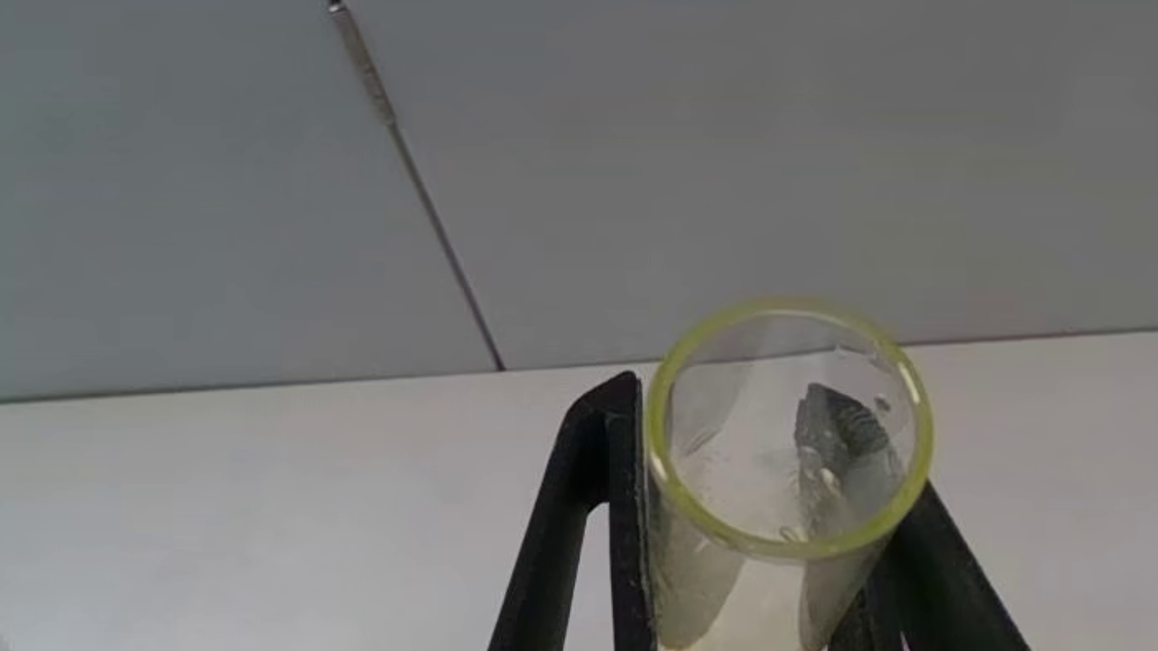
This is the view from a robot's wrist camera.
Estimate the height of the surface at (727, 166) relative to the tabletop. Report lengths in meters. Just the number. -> 0.126
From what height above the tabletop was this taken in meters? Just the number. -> 0.395
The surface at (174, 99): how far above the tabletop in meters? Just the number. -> 0.175
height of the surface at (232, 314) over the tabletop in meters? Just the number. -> 0.060
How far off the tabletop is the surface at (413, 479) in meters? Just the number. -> 0.000
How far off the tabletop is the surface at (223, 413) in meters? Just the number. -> 0.000
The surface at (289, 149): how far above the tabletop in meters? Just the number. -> 0.150
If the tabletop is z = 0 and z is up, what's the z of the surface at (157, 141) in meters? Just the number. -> 0.160
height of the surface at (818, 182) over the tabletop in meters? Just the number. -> 0.113
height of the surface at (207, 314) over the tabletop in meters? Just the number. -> 0.061
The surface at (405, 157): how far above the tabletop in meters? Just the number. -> 0.140
